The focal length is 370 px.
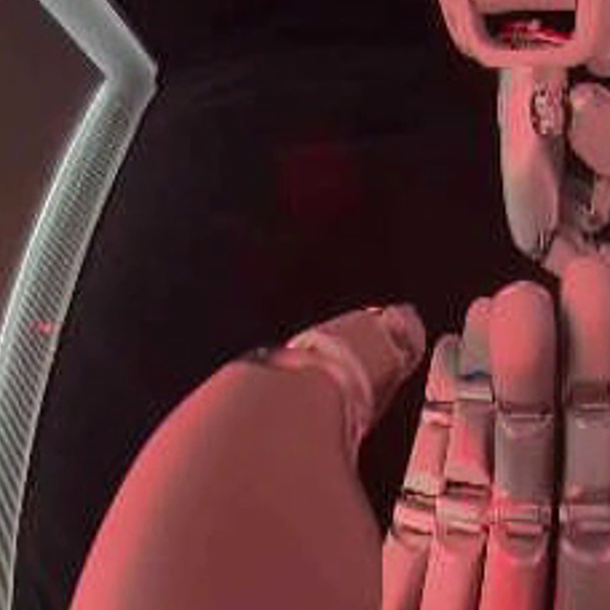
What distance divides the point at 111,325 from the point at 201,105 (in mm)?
819

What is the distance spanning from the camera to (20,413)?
1.159 m

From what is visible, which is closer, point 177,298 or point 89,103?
point 177,298

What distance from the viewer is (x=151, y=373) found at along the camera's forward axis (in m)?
1.004

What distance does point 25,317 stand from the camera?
128.9 centimetres

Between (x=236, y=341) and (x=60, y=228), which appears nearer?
(x=236, y=341)

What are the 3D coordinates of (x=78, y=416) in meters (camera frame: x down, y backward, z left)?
(0.260, -1.104, 0.792)

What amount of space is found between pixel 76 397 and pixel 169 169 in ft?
2.514

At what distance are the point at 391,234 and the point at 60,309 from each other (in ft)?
4.446

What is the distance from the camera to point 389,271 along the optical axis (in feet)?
2.572

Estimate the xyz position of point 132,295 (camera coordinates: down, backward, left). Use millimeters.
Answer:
(-49, -1190, 590)

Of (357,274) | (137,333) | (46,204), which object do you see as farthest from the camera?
(46,204)

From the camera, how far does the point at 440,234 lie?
76.6 cm

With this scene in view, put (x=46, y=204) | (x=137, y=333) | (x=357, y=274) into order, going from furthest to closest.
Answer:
(x=46, y=204)
(x=137, y=333)
(x=357, y=274)

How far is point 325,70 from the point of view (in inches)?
46.89

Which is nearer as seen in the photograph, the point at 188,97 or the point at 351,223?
the point at 351,223

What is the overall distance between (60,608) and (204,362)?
818 mm

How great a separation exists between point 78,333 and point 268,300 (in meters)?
0.888

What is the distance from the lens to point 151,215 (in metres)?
1.332

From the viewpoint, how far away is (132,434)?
3.123 feet

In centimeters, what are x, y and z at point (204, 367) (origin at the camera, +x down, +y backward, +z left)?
(12.1, -91.2, 25.9)

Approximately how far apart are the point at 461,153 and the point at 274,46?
3.163 ft

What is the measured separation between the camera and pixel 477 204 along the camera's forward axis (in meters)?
0.757
